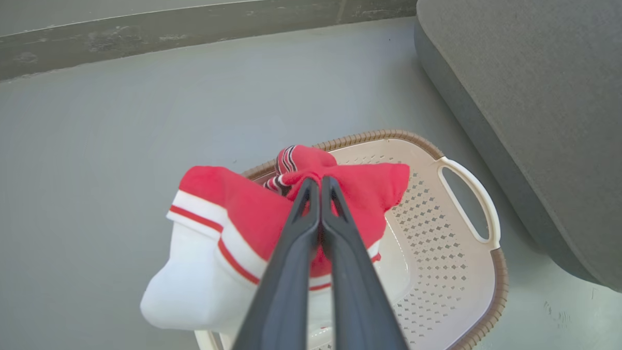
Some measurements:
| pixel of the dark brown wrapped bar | not found |
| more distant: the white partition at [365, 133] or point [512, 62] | can't see any white partition |
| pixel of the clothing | [223, 215] |
